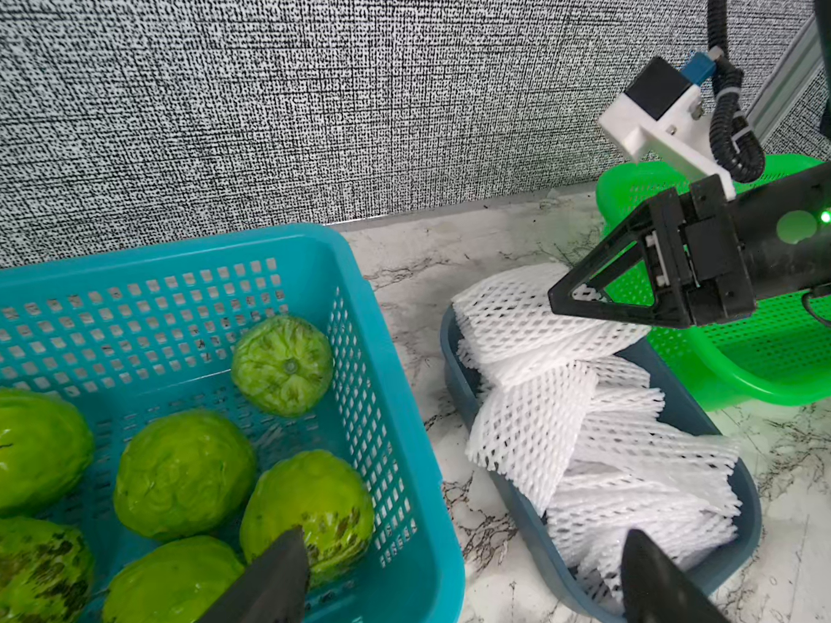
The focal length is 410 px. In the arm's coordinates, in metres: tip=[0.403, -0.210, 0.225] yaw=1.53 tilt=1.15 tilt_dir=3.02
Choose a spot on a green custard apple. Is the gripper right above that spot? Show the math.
Green custard apple: pixel (280, 371)
Spot straight below the gripper: (409, 609)
Gap right in the picture ≈ -0.094 m
Gap up in the picture ≈ 0.127 m
Picture right, in the arm's axes = (cos(yaw), sin(yaw)) = (cos(1.53), sin(1.53)) = (0.041, 0.999)
Picture up, in the arm's axes = (-sin(yaw), cos(yaw)) = (-0.999, 0.041)
Move = gap right × picture right + gap up × picture up = -0.094 × (0.041, 0.999) + 0.127 × (-0.999, 0.041) = (-0.131, -0.089) m
Target = tip + move = (0.403, -0.210) + (-0.131, -0.089) = (0.272, -0.299) m
Length of the move = √((-0.131)² + (-0.089)²) = 0.158 m
Lined up (within 0.02 m)? 0.158 ≥ 0.02, so no
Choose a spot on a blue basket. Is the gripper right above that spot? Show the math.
Blue basket: pixel (117, 330)
Spot straight below the gripper: (409, 609)
Gap right in the picture ≈ -0.205 m
Gap up in the picture ≈ 0.147 m
Picture right, in the arm's axes = (cos(yaw), sin(yaw)) = (cos(1.53), sin(1.53)) = (0.041, 0.999)
Picture up, in the arm's axes = (-sin(yaw), cos(yaw)) = (-0.999, 0.041)
Move = gap right × picture right + gap up × picture up = -0.205 × (0.041, 0.999) + 0.147 × (-0.999, 0.041) = (-0.155, -0.199) m
Target = tip + move = (0.403, -0.210) + (-0.155, -0.199) = (0.248, -0.409) m
Length of the move = √((-0.155)² + (-0.199)²) = 0.252 m
Lined up (within 0.02 m)? 0.252 ≥ 0.02, so no
